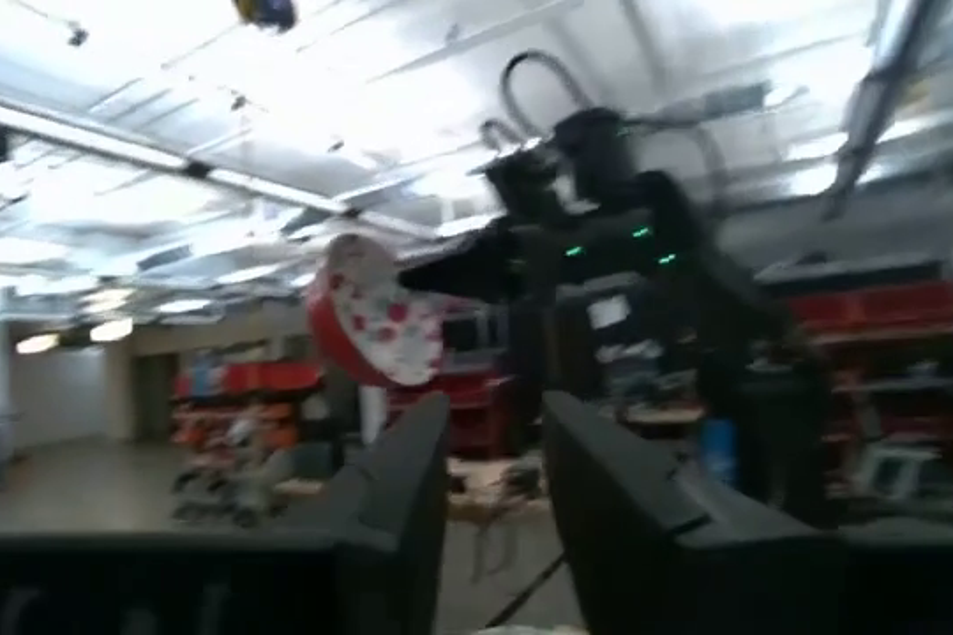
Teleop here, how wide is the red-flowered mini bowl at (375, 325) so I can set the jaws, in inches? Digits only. 4
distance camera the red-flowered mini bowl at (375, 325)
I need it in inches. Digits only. 17
